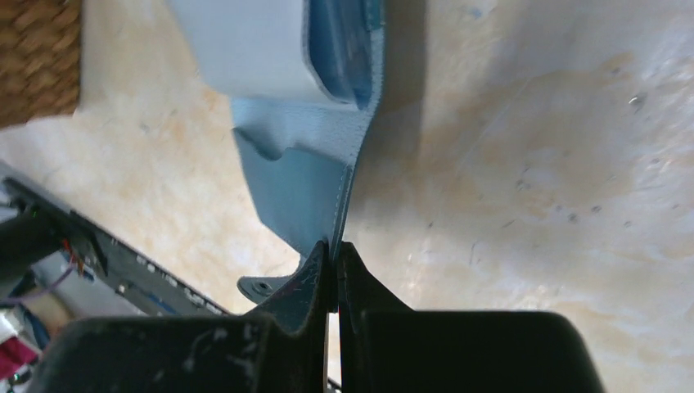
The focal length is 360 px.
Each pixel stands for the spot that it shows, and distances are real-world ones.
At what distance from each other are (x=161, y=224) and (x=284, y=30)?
0.847ft

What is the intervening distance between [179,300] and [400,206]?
306mm

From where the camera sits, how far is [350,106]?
11.7 cm

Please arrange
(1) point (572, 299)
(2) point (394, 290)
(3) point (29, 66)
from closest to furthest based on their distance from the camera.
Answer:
1. (1) point (572, 299)
2. (2) point (394, 290)
3. (3) point (29, 66)

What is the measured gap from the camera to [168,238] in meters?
0.310

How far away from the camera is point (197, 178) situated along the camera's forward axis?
23.7 cm

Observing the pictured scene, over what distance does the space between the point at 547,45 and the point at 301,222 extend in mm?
110

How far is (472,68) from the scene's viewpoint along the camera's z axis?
117 millimetres

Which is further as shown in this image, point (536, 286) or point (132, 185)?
point (132, 185)

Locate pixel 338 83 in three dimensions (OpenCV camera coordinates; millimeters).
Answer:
(-3, -35, 108)

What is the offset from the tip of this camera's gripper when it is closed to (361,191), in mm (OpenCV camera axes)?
(11, -24, 20)

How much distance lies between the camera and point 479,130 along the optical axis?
4.97 inches

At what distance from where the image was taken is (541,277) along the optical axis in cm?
14.2

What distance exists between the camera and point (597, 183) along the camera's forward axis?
115 mm

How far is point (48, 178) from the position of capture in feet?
1.314

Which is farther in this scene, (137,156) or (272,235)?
(137,156)

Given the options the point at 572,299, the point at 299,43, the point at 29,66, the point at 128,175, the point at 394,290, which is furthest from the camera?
the point at 128,175

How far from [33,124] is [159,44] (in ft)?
0.837

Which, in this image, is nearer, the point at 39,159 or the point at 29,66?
the point at 29,66

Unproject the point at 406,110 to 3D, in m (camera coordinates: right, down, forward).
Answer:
(0.023, -0.034, 0.137)

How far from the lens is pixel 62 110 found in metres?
0.261

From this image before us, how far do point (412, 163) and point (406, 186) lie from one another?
0.040 feet

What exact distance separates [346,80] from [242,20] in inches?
1.42

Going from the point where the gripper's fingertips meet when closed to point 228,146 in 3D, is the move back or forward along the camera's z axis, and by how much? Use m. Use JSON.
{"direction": "forward", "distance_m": 0.054}

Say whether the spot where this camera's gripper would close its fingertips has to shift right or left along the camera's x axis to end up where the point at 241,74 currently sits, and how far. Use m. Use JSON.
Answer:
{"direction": "left", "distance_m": 0.032}

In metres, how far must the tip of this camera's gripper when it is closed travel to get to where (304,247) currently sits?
0.019

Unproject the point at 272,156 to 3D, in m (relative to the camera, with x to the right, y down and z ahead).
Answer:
(-0.033, -0.019, 0.158)
